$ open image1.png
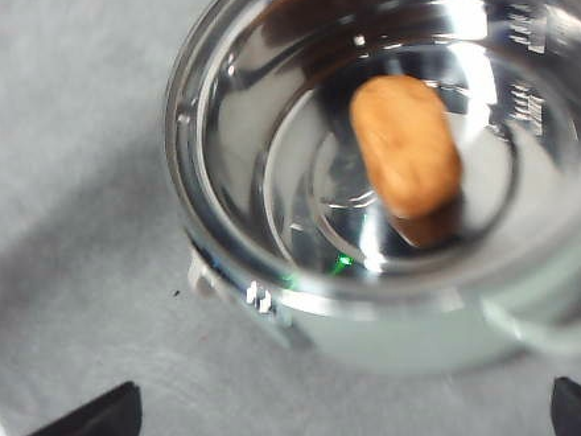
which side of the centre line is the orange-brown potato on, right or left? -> right
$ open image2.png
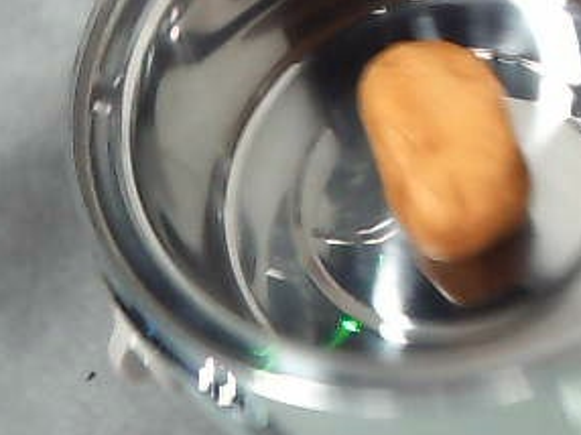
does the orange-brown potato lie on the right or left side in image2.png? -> right
